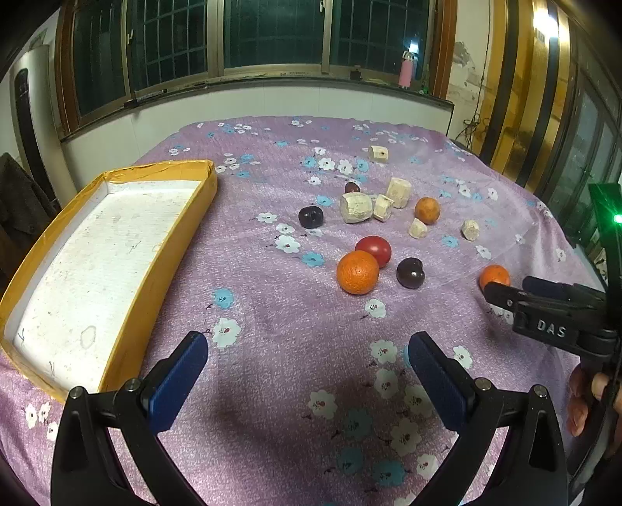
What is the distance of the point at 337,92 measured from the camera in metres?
1.007

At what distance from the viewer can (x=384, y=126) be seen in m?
0.558

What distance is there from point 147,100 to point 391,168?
1418 millimetres

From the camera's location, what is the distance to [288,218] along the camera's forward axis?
254 millimetres

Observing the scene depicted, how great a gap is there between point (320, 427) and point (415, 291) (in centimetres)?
13.4

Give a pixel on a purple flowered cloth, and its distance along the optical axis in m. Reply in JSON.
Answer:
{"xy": [272, 318], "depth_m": 0.171}

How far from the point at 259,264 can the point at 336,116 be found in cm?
121.1

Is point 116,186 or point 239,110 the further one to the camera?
point 239,110

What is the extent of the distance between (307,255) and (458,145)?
661mm

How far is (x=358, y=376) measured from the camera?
142mm

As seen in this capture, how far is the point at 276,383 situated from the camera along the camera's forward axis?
0.450ft

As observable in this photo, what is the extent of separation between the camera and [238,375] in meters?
0.139

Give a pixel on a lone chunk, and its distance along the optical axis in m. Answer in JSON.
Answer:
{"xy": [378, 153], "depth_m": 0.356}

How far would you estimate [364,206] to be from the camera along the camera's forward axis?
9.37 inches

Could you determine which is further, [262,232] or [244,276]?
[262,232]

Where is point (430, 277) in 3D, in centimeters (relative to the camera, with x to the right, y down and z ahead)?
(11.3, 1.3, 20.4)

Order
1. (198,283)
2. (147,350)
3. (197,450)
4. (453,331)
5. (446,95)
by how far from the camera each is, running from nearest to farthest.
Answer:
(197,450) < (147,350) < (453,331) < (198,283) < (446,95)

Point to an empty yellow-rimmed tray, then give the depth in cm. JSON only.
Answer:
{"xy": [175, 249], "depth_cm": 18.5}

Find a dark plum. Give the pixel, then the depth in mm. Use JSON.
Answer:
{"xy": [409, 272], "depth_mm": 188}

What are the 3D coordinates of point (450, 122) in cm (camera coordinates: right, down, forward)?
(84.9, -84.3, 107.0)

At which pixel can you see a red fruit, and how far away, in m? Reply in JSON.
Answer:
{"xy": [374, 250], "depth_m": 0.196}

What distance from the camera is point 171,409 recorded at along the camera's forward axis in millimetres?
64
